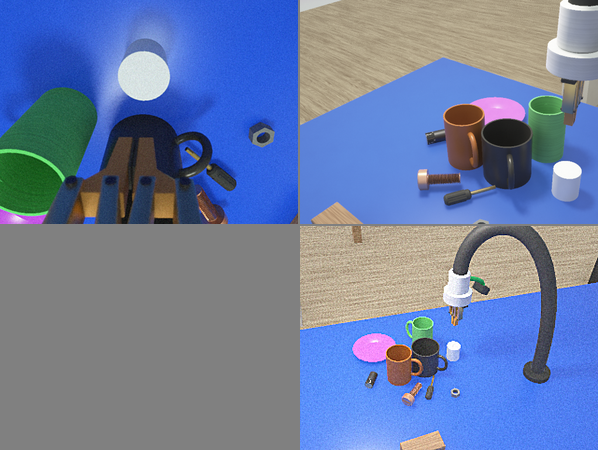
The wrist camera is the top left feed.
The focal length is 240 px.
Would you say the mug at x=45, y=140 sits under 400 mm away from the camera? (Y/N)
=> Y
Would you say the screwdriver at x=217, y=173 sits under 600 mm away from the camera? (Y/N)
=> Y
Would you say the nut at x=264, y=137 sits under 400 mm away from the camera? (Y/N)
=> Y
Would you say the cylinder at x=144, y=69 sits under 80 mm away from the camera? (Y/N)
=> N
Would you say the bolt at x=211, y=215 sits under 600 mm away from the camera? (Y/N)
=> Y
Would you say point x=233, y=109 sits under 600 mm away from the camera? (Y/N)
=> Y
